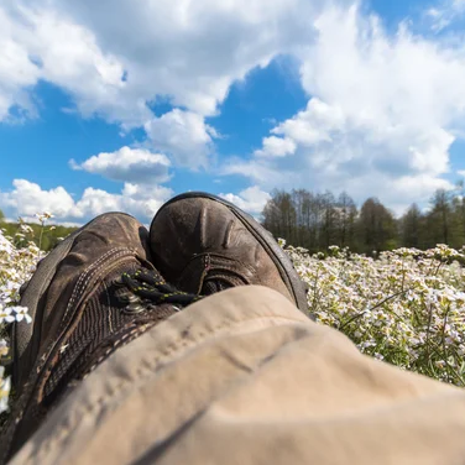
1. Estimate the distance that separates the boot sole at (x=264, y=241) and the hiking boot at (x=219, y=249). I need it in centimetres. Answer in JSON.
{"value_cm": 3.6}
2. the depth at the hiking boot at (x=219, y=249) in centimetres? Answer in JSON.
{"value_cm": 34.1}
